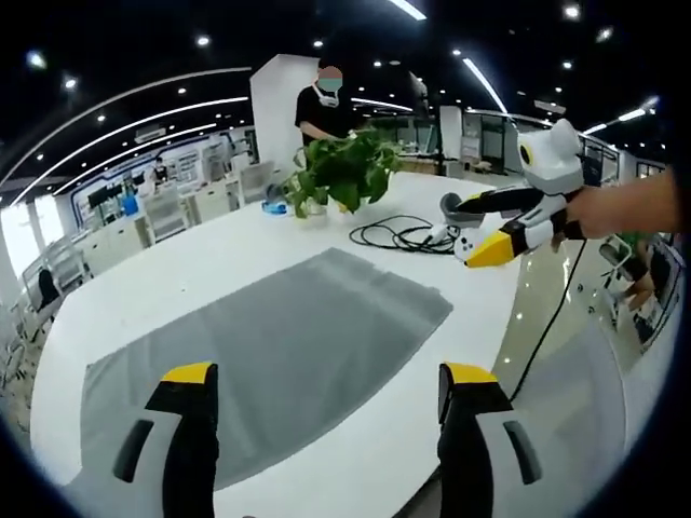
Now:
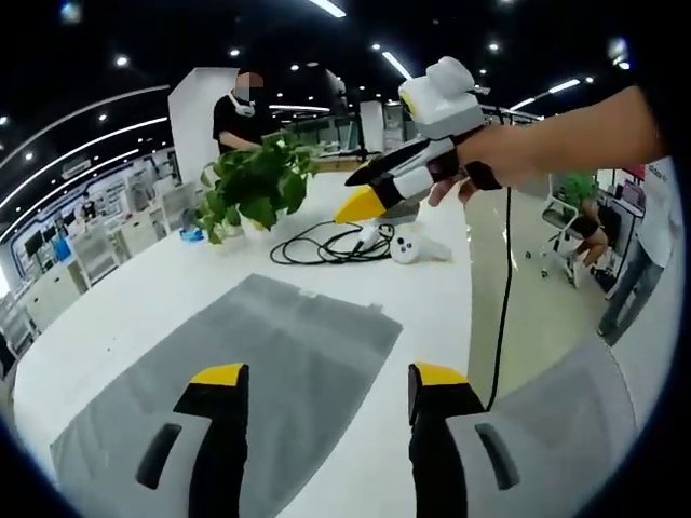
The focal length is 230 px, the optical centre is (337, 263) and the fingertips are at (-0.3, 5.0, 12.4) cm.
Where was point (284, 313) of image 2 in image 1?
[357, 282]
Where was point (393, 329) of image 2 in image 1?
[446, 308]
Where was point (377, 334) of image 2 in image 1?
[432, 309]
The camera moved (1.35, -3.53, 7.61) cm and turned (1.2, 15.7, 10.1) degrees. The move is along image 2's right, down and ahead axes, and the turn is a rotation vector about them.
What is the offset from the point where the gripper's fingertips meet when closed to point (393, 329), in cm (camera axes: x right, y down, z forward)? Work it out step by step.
Same point in image 1: (446, 308)
Lens distortion: small
With the camera's turn undone = (446, 308) rotated by (-1.2, -15.7, -10.1) degrees = (383, 296)
Shift in y = 296 − 329 = -33 px
Pixels from centre = 296 − 263 = 33 px
Depth = (focal length × move down − pixels from centre × move ahead) / shift = (230 × (-3.53) − 33 × 7.61) / (-33) = (-811.9 − 251.13) / (-33) = -1063.03 / (-33) = 32.2 cm
Right of the camera ≈ 8.2 cm
Down from the camera ≈ 9.7 cm
Offset = (right, down, depth) − fingertips = (8.2, 9.7, 32.2) − (-0.3, 5.0, 12.4) = (8.5, 4.7, 19.8) cm
Between the fingers? no
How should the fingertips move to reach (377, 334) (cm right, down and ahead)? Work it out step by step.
Same point in image 1: (432, 309)
Lens distortion: small
With the camera's turn undone = (432, 309) rotated by (-1.2, -15.7, -10.1) degrees = (371, 300)
Shift in y = 300 − 334 = -34 px
Pixels from centre = 300 − 263 = 37 px
Depth = (focal length × move down − pixels from centre × move ahead) / shift = (230 × (-3.53) − 37 × 7.61) / (-34) = (-811.9 − 281.57) / (-34) = -1093.47 / (-34) = 32.2 cm
Right of the camera ≈ 5.8 cm
Down from the camera ≈ 10.3 cm
Offset = (right, down, depth) − fingertips = (5.8, 10.3, 32.2) − (-0.3, 5.0, 12.4) = (6.1, 5.3, 19.8) cm
Between the fingers? no
